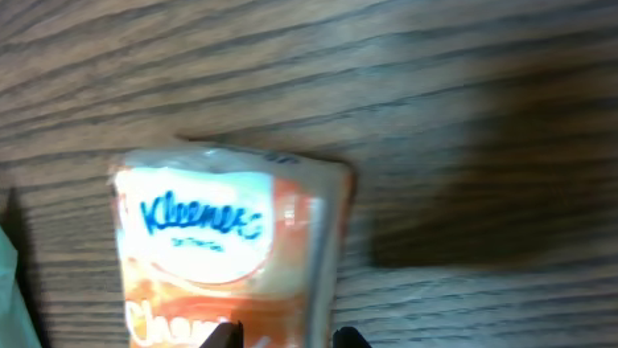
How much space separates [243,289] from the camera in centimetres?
9.2

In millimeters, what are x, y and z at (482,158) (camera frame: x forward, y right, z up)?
(96, 38, 3)

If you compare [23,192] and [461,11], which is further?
[23,192]

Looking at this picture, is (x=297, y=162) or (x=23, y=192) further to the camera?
(x=23, y=192)

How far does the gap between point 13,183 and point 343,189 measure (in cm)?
11.8

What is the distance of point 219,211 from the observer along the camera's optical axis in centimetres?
9.0

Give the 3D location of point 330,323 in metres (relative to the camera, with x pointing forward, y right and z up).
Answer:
(0.118, 0.006, -0.041)

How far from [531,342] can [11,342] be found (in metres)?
0.167

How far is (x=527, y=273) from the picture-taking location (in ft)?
0.326

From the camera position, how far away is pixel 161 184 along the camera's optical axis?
91mm

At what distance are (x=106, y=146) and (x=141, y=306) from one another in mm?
53

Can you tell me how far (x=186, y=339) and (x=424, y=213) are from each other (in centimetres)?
6.4

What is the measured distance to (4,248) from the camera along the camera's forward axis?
0.457 ft

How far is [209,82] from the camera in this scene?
0.111 m

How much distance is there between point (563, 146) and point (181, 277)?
0.284 ft

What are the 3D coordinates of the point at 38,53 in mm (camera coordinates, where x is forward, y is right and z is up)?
(125, -81, 36)

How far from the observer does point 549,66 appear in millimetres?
87

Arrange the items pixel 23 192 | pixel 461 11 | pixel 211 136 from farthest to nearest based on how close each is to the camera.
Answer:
1. pixel 23 192
2. pixel 211 136
3. pixel 461 11

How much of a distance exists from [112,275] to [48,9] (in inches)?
3.33

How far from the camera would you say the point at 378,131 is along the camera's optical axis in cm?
10.1

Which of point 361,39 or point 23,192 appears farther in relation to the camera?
point 23,192

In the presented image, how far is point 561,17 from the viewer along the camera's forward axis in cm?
8.5

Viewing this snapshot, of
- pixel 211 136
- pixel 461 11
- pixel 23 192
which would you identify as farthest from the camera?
pixel 23 192
